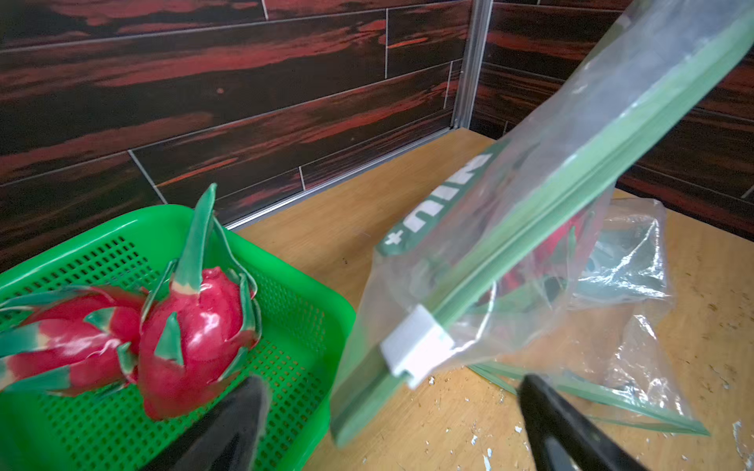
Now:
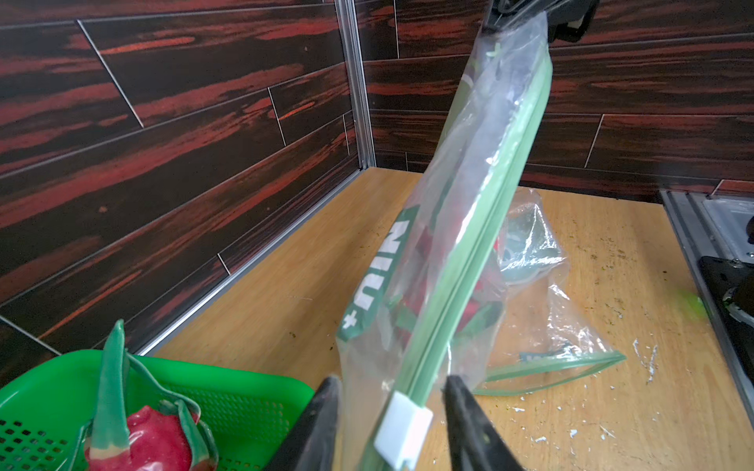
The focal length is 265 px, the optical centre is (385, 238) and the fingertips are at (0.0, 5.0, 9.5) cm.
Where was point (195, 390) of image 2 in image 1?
[257, 272]
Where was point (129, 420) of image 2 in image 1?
[203, 272]
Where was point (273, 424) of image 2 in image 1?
[311, 327]
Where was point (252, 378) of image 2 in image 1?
[304, 280]
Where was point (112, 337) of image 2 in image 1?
[205, 195]
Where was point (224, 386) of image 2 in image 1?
[280, 278]
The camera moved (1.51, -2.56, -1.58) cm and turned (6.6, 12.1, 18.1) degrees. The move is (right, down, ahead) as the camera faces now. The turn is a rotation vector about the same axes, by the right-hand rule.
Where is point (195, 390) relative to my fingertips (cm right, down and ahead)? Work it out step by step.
Same point in image 1: (257, 272)
Lens distortion: small, but non-square pixels can throw off triangulation
Estimated depth ≈ 26.1 cm
Right of the camera ≈ -18.9 cm
Down from the camera ≈ 14.1 cm
From the fingertips = (right, down, depth) − fingertips = (-18.9, 14.1, 26.1) − (0.0, 5.0, 9.5) = (-18.9, 9.1, 16.6) cm
Between the fingers? no
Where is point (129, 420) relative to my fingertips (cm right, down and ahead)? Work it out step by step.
Same point in image 1: (203, 272)
Lens distortion: small, but non-square pixels can throw off triangulation
Estimated depth ≈ 22.0 cm
Right of the camera ≈ -21.5 cm
Down from the camera ≈ 14.3 cm
From the fingertips = (right, down, depth) − fingertips = (-21.5, 14.3, 22.0) − (0.0, 5.0, 9.5) = (-21.5, 9.3, 12.5) cm
Between the fingers? no
